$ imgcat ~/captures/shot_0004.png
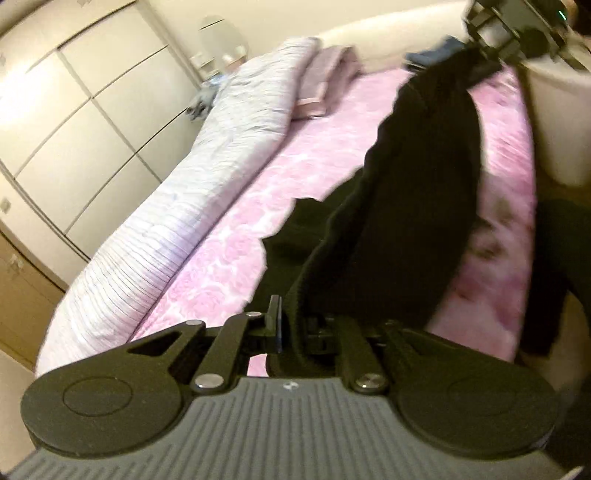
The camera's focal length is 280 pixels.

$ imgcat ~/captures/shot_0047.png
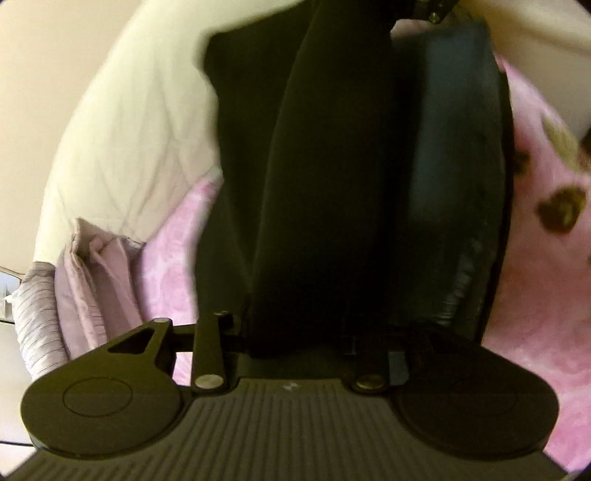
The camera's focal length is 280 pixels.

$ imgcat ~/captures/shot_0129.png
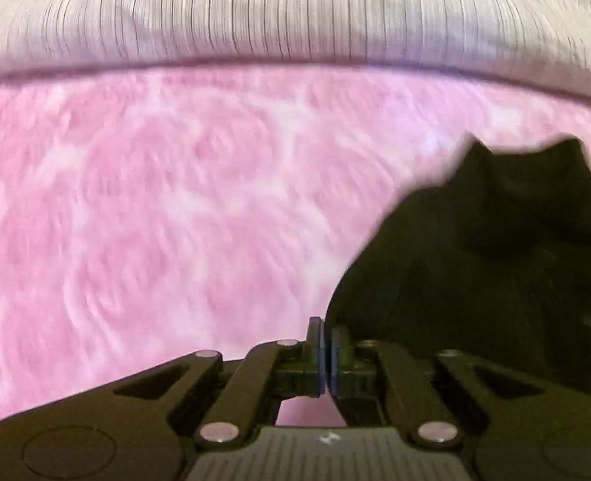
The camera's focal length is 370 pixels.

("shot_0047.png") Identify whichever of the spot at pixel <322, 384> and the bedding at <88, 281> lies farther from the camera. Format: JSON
{"answer": "bedding at <88, 281>"}
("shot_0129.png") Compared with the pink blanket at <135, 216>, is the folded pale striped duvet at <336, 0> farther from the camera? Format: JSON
{"answer": true}
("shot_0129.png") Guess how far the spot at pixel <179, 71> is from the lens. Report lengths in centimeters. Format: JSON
{"answer_cm": 40.5}
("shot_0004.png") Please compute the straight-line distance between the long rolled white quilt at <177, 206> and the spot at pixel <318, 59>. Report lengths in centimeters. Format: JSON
{"answer_cm": 89.7}
